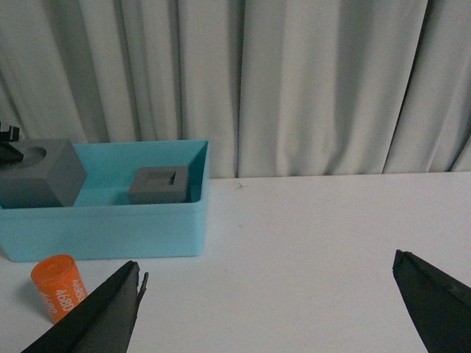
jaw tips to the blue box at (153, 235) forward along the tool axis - 29.0cm
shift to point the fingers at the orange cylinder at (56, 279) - left by 19.8cm / down by 18.6cm
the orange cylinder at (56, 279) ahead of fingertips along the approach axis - 17.4cm
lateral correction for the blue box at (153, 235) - left
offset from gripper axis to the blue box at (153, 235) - left by 11.9cm / down by 21.5cm
